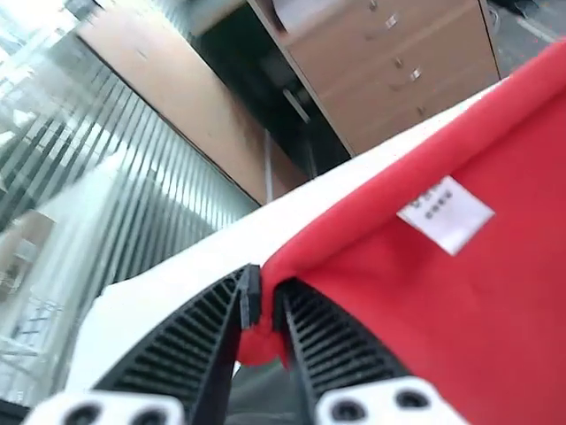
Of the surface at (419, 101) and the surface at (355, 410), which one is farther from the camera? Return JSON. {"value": "surface at (419, 101)"}
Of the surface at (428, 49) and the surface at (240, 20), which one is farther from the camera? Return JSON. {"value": "surface at (240, 20)"}
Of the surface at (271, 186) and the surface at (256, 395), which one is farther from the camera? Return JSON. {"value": "surface at (271, 186)"}
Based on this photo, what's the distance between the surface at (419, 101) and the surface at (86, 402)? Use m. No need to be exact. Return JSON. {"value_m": 1.5}
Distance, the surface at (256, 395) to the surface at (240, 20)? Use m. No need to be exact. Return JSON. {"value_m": 1.7}
